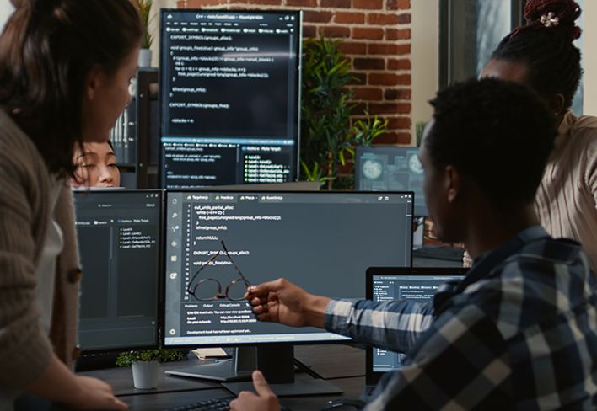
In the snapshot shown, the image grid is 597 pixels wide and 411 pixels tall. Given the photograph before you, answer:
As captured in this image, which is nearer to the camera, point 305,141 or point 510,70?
point 510,70

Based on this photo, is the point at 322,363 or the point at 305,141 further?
the point at 305,141

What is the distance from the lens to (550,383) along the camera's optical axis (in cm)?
118

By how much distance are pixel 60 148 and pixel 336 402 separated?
91cm

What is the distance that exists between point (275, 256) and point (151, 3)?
4012 mm

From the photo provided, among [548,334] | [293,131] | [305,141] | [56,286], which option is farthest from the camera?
[305,141]

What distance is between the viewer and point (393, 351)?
1.91 m

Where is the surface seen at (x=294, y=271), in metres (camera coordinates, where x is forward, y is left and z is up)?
(2.16, 0.01, -0.14)

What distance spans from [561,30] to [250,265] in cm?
85

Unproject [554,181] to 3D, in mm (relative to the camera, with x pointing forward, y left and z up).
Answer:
(2117, -539, 51)

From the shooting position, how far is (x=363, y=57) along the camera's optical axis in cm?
628

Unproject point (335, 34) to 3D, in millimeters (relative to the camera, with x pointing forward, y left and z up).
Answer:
(6152, -224, 1049)

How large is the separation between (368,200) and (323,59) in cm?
371

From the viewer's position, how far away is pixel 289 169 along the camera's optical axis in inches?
177

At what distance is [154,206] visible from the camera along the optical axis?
2.10 metres

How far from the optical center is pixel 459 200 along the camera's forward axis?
4.19 ft

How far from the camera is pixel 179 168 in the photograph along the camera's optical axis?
446 centimetres

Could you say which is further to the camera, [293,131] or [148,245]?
[293,131]

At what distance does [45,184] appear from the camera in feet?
4.25

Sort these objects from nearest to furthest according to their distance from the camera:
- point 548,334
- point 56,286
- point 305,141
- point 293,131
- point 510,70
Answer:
point 548,334
point 56,286
point 510,70
point 293,131
point 305,141

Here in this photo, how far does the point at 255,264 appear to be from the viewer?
2.15m

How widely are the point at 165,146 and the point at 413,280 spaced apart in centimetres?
252

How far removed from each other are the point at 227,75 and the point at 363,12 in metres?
1.95
